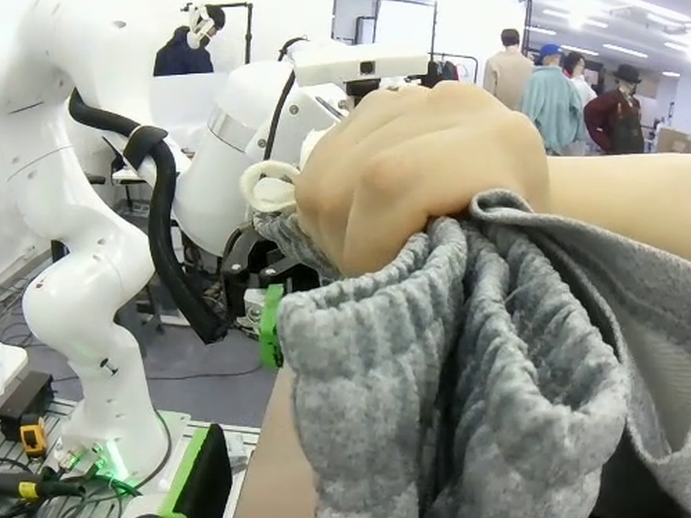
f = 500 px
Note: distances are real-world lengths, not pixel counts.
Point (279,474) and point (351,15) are 5.08 m apart.
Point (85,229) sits 0.64 m from the camera.
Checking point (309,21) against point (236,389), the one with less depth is point (236,389).
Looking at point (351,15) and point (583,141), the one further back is point (351,15).
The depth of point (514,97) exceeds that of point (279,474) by 3.10 m.
